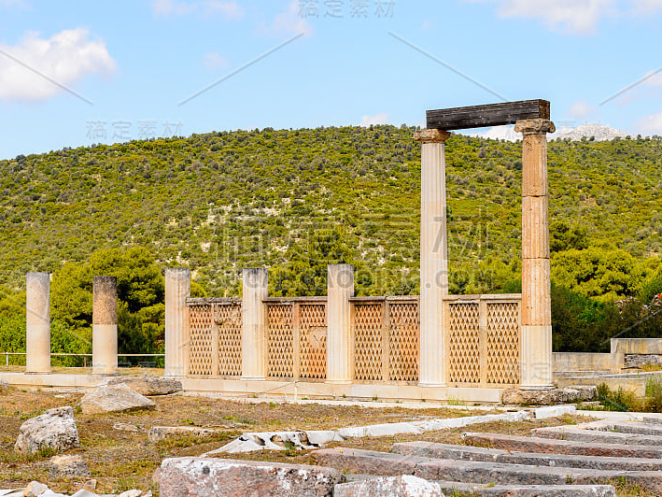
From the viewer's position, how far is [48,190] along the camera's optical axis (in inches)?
2427

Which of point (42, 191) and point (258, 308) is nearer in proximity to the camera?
point (258, 308)

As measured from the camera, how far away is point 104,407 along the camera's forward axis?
16.7 m

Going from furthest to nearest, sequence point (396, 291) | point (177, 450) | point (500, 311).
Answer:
1. point (396, 291)
2. point (500, 311)
3. point (177, 450)

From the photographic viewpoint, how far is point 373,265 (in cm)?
4569

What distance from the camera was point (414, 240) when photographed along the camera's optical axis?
50.5 metres

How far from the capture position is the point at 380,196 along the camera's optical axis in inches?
2123

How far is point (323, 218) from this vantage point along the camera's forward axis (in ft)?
172

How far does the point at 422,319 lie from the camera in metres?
18.8

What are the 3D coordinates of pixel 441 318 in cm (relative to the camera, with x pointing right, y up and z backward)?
(229, -145, -1867)

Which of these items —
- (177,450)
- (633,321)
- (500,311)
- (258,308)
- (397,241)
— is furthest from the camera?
(397,241)

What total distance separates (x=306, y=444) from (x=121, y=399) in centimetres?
681

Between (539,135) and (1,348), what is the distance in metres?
25.1

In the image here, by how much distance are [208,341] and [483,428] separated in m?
11.3

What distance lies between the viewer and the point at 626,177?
5799 centimetres

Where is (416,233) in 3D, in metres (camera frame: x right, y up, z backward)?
(4.86, 0.87, -50.83)

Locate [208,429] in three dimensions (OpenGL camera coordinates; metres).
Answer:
(-1.81, -2.68, -13.36)

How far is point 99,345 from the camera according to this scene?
84.2ft

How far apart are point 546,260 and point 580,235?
2997 centimetres

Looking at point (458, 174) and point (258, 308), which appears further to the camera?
point (458, 174)

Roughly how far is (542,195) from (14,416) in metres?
10.8

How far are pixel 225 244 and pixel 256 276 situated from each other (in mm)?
29293
